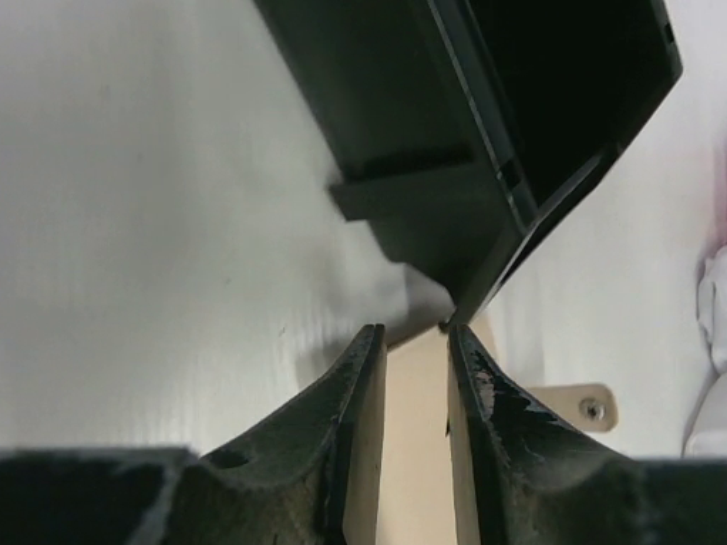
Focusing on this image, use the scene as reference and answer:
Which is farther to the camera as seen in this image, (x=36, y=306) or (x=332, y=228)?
(x=332, y=228)

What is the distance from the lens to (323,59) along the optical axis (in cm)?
18.9

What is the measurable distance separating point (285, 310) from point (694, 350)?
31.2cm

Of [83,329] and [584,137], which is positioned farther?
[584,137]

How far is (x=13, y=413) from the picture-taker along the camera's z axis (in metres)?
0.160

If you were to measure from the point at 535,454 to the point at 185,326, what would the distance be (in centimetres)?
13.4

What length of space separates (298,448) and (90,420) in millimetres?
113

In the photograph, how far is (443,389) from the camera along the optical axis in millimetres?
249

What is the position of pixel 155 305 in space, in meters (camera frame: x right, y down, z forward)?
(-0.058, 0.009, 0.180)

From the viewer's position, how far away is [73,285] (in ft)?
0.550

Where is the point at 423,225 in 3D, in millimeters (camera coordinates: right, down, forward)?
(20, -15, 197)

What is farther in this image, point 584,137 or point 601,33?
point 584,137

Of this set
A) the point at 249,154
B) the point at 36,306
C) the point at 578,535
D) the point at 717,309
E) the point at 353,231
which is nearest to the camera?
the point at 578,535

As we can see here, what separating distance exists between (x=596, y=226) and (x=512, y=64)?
4.23 inches

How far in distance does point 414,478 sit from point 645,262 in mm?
205

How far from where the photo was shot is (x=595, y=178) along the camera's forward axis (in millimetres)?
253

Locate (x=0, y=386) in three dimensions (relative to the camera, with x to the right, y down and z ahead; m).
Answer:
(-0.088, 0.028, 0.158)

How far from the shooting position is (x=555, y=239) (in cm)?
29.7

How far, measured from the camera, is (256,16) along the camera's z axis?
0.653ft

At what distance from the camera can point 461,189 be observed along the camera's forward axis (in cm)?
16.8

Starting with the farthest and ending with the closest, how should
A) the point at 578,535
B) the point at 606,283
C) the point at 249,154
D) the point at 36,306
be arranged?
the point at 606,283 > the point at 249,154 > the point at 36,306 > the point at 578,535

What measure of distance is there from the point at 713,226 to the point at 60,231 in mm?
409

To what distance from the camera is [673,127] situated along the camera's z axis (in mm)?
376
